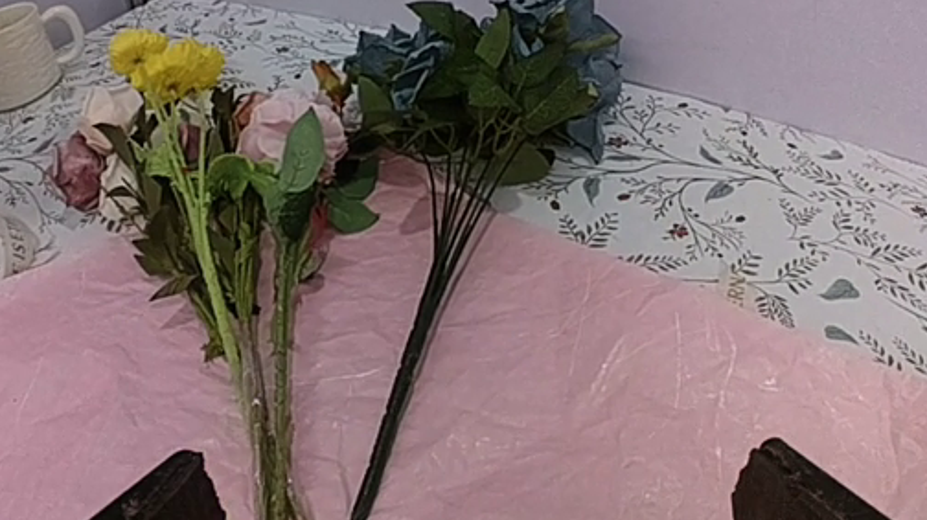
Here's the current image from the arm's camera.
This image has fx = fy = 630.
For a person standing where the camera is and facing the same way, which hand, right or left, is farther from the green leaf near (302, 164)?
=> right
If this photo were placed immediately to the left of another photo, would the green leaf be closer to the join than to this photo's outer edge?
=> no
